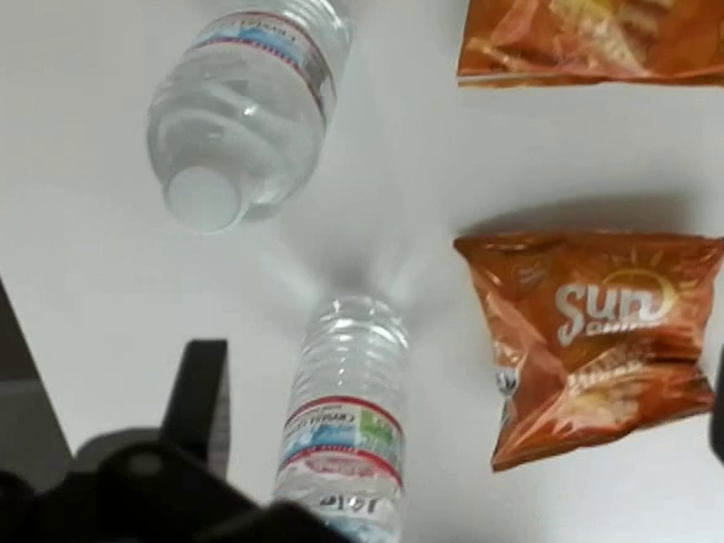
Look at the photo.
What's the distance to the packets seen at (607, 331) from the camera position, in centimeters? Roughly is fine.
49
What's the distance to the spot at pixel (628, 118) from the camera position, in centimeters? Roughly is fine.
46
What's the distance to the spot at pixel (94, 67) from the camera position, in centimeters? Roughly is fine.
47
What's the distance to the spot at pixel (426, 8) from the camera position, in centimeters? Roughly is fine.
44
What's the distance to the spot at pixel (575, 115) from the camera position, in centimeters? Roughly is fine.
46
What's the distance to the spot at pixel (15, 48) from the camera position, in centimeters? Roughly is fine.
46
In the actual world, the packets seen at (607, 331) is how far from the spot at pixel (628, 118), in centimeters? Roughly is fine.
11
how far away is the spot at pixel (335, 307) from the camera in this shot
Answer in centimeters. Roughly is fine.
52
